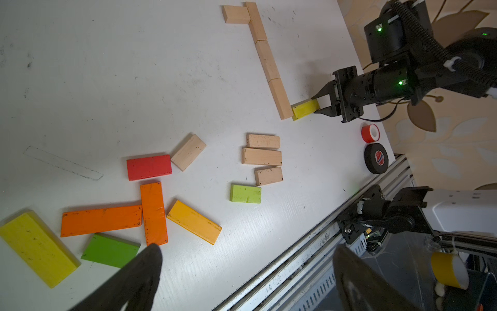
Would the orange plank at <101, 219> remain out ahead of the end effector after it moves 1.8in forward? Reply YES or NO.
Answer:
YES
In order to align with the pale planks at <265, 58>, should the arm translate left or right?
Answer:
right
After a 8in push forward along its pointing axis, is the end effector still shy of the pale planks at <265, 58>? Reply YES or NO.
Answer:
YES
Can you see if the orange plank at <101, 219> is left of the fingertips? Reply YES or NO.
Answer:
YES
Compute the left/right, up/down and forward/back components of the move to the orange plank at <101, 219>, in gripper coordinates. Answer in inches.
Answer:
left: 7.9in, down: 3.6in, forward: 4.4in
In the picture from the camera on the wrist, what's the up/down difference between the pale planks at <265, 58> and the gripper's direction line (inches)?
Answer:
up: 3.7in
